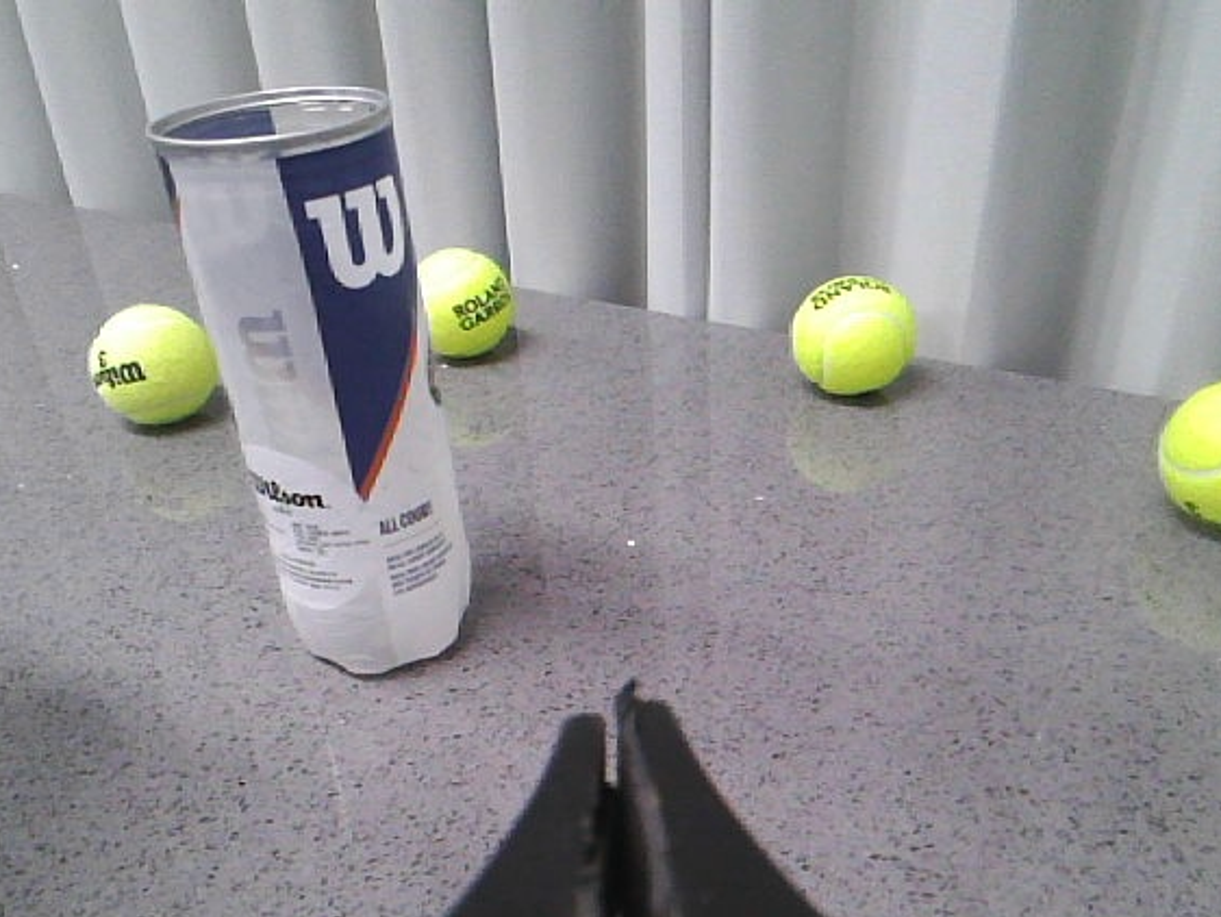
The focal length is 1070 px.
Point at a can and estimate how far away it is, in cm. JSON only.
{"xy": [285, 185], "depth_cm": 30.9}
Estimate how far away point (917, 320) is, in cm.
67.1
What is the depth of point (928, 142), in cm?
62.0
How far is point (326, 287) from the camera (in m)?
0.330
